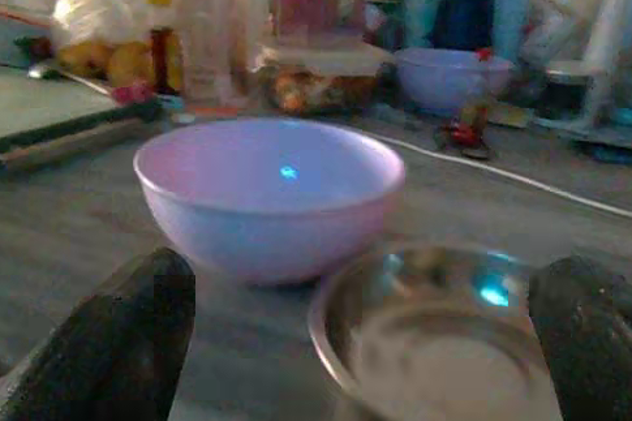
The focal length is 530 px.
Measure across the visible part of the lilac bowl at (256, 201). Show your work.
True size ≈ 12.4 cm
Edges: (146, 201), (391, 201)
Size in pixels = 391 - 146 = 245 px
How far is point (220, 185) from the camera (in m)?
0.34
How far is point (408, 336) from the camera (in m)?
0.25
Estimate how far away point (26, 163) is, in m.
0.42
